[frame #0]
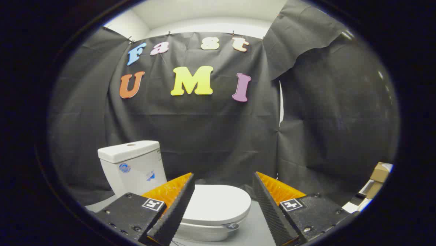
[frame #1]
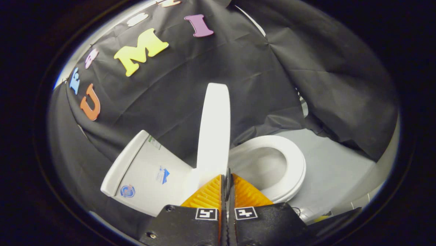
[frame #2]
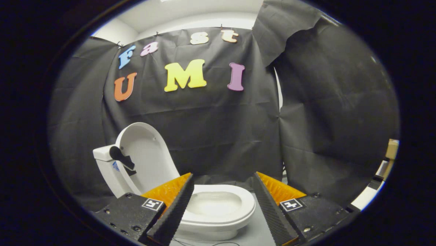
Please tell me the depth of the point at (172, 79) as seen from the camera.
Close to 97.3 cm.
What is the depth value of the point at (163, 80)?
Close to 96.8 cm.
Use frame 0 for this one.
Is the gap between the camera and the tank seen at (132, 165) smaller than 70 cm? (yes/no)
Yes
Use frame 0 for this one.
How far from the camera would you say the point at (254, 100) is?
The camera is 109.7 cm from the point at (254, 100).
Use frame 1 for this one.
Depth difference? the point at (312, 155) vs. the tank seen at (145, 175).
Estimated 31.7 cm.
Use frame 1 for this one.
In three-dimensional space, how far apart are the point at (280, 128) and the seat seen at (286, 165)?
Around 88.0 cm, point to point.
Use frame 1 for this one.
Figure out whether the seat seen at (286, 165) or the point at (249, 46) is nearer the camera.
The seat seen at (286, 165) sits closer.
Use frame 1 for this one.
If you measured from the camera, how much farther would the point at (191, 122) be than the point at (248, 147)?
Something like 51.7 cm.
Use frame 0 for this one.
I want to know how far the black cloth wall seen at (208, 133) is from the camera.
Around 110.9 cm.
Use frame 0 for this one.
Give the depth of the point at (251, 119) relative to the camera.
Roughly 112.1 cm from the viewpoint.
